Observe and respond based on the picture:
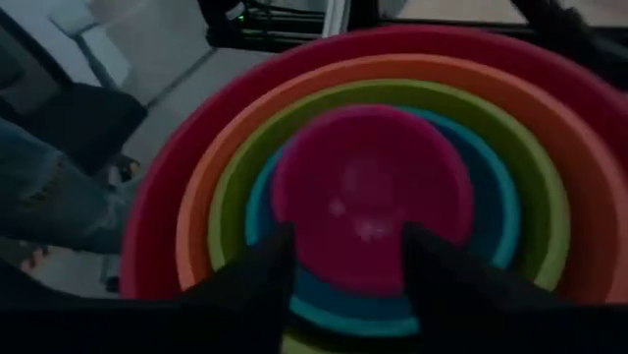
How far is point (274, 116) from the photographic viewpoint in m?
0.205

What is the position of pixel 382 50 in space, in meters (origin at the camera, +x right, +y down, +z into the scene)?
(0.046, -0.090, 0.224)

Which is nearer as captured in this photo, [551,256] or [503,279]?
[503,279]

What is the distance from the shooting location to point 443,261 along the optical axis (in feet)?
0.248

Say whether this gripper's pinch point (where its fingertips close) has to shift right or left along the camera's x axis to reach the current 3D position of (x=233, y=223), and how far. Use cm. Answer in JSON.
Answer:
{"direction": "left", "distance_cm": 5.6}

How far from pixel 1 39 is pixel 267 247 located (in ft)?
4.895

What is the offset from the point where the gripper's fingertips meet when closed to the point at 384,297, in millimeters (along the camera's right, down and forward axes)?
(17, 29, 18)

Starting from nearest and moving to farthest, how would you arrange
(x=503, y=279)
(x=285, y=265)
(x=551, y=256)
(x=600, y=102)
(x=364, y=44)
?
(x=503, y=279)
(x=285, y=265)
(x=551, y=256)
(x=600, y=102)
(x=364, y=44)

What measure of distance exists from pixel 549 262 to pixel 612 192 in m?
0.042

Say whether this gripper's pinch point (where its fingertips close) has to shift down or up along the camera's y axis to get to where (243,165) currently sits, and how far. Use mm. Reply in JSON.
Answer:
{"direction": "up", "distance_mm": 26}

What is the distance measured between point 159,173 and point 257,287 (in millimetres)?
148

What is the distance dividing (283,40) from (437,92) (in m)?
0.336

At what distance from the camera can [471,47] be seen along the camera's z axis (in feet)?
0.652

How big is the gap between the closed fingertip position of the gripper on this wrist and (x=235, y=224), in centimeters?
8.5

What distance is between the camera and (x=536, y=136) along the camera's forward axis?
171mm

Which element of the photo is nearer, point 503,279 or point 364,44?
point 503,279

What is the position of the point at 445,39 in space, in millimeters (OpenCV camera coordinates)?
(84, -89, 205)

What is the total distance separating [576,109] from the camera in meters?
0.173

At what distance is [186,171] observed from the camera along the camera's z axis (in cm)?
19.6

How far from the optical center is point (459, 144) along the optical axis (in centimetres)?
17.3

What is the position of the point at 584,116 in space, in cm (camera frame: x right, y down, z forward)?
(14.4, -3.3, 16.9)

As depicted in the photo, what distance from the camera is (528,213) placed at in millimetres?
150

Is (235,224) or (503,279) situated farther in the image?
(235,224)

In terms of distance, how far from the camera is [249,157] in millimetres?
191

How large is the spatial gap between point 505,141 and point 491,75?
42 mm

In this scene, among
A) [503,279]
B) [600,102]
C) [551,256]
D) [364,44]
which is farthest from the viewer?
[364,44]

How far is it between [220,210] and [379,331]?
0.101 m
